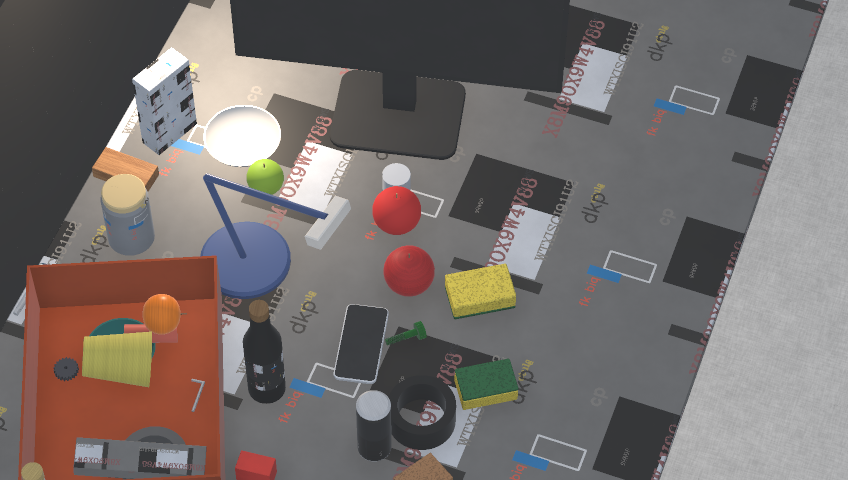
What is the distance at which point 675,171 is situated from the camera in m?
3.77

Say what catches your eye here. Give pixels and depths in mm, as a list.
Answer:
- sponge (480, 291): 3584 mm
- box (165, 101): 3698 mm

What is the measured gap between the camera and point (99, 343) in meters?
3.43

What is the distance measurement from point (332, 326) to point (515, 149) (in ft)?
1.55

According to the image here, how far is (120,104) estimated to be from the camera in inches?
171.90

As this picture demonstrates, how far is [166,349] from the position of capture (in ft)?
11.67

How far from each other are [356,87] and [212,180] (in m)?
0.45

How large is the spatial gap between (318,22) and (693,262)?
2.416 ft

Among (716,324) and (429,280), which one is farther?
(716,324)

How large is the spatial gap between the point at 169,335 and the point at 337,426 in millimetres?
305

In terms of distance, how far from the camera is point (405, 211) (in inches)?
143.16

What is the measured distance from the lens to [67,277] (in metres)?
3.53

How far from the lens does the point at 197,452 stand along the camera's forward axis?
3.38 meters

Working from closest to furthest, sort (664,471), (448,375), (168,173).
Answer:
(448,375) → (168,173) → (664,471)

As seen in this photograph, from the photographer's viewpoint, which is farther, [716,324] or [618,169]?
[716,324]

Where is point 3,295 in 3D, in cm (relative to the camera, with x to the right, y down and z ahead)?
(-77.4, 10.2, 407.3)

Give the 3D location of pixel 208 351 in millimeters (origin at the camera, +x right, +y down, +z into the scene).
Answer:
(-346, 179, 3555)

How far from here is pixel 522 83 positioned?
12.161ft
